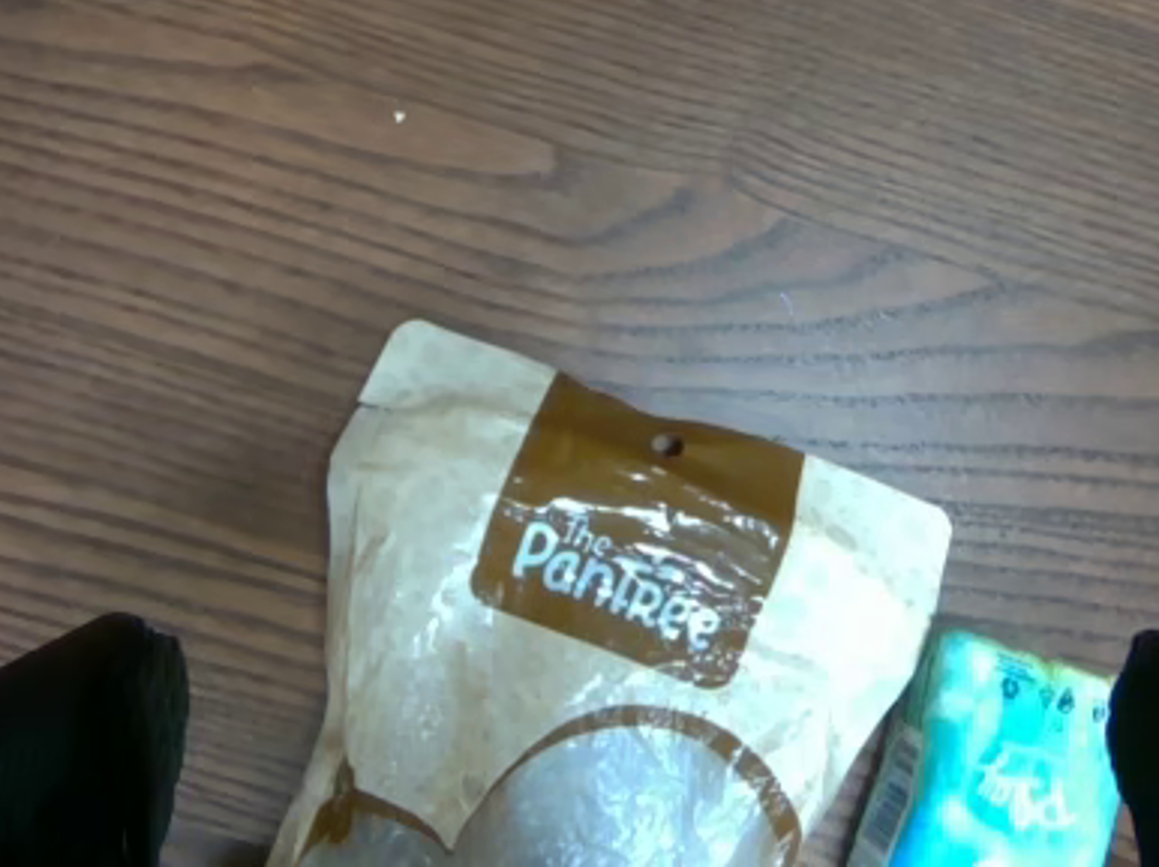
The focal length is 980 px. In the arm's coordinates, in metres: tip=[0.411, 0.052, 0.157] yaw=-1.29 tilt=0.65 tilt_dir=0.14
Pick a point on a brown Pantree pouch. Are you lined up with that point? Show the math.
Brown Pantree pouch: pixel (632, 592)
Going straight down, the gripper lands at: (575, 578)
Gap right in the image ~ 0.013 m
Gap up in the image ~ -0.004 m
Image right, in the arm's axes = (cos(yaw), sin(yaw)) = (cos(-1.29), sin(-1.29)) = (0.277, -0.961)
Image up, in the arm's axes = (-sin(yaw), cos(yaw)) = (0.961, 0.277)
Move = gap right * image right + gap up * image up = 0.013 * (0.277, -0.961) + (-0.004) * (0.961, 0.277) = (0.000, -0.014) m
New position = tip + move = (0.411, 0.052) + (0.000, -0.014) = (0.411, 0.038) m
Length of the move = sqrt(0.000**2 + (-0.014)**2) = 0.014 m
Lined up (within 0.02 m)? 0.014 < 0.02, so yes
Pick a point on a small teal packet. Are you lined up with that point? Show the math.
Small teal packet: pixel (992, 796)
Going straight down, the gripper lands at: (575, 578)
Gap right in the image ~ 0.100 m
Gap up in the image ~ -0.051 m
Image right, in the arm's axes = (cos(yaw), sin(yaw)) = (cos(-1.29), sin(-1.29)) = (0.277, -0.961)
Image up, in the arm's axes = (-sin(yaw), cos(yaw)) = (0.961, 0.277)
Move = gap right * image right + gap up * image up = 0.100 * (0.277, -0.961) + (-0.051) * (0.961, 0.277) = (-0.021, -0.110) m
New position = tip + move = (0.411, 0.052) + (-0.021, -0.110) = (0.390, -0.058) m
Length of the move = sqrt((-0.021)**2 + (-0.110)**2) = 0.112 m
Lined up (within 0.02 m)? 0.112 >= 0.02, so no
